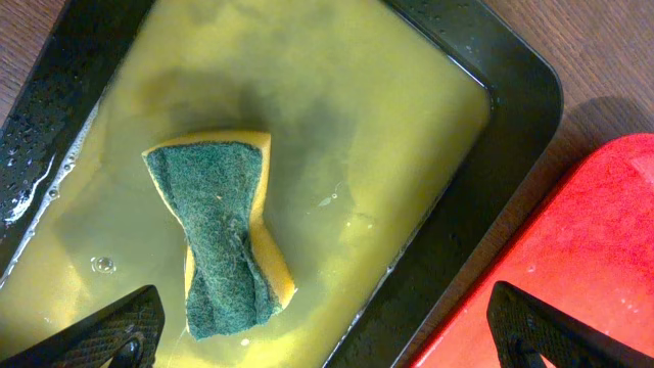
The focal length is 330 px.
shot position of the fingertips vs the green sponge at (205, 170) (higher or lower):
lower
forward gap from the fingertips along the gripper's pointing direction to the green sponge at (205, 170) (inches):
2.2
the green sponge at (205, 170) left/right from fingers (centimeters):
left by 5.1
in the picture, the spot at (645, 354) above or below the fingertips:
below
